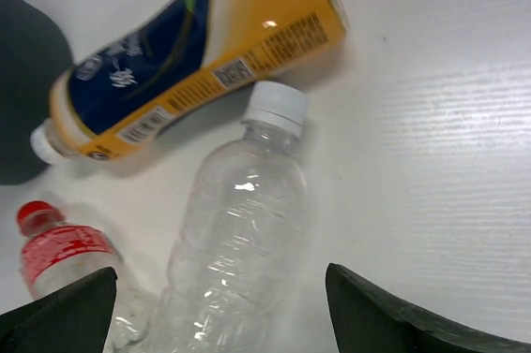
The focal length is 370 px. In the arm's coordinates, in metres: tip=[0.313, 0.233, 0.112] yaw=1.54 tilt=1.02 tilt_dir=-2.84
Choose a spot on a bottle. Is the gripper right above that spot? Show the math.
Bottle: pixel (233, 259)
Where the gripper would land: (265, 269)
Error right in the picture ≈ -0.009 m
Error up in the picture ≈ 0.006 m
Picture right, in the arm's axes = (cos(yaw), sin(yaw)) = (cos(1.54), sin(1.54)) = (0.031, 1.000)
Picture up, in the arm's axes = (-sin(yaw), cos(yaw)) = (-1.000, 0.031)
Move = error right × picture right + error up × picture up = -0.009 × (0.031, 1.000) + 0.006 × (-1.000, 0.031) = (-0.006, -0.009) m
New position = tip + move = (0.313, 0.233) + (-0.006, -0.009) = (0.307, 0.224) m
Distance to move = √((-0.006)² + (-0.009)²) = 0.011 m
Lined up (within 0.02 m)? 0.011 < 0.02, so yes
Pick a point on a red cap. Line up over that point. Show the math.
Red cap: pixel (30, 208)
Where the gripper would land: (265, 269)
Error right in the picture ≈ -0.203 m
Error up in the picture ≈ 0.045 m
Picture right, in the arm's axes = (cos(yaw), sin(yaw)) = (cos(1.54), sin(1.54)) = (0.031, 1.000)
Picture up, in the arm's axes = (-sin(yaw), cos(yaw)) = (-1.000, 0.031)
Move = error right × picture right + error up × picture up = -0.203 × (0.031, 1.000) + 0.045 × (-1.000, 0.031) = (-0.051, -0.202) m
New position = tip + move = (0.313, 0.233) + (-0.051, -0.202) = (0.262, 0.031) m
Distance to move = √((-0.051)² + (-0.202)²) = 0.208 m
Already lined up (within 0.02 m)? 0.208 ≥ 0.02, so no
